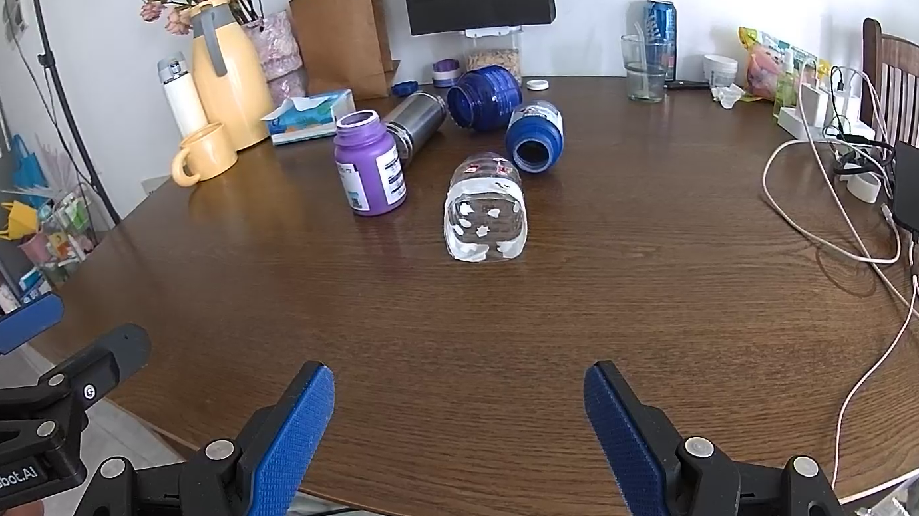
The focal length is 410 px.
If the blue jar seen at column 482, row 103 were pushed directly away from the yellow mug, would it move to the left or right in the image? right
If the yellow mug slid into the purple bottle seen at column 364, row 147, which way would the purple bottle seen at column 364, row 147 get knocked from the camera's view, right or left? right
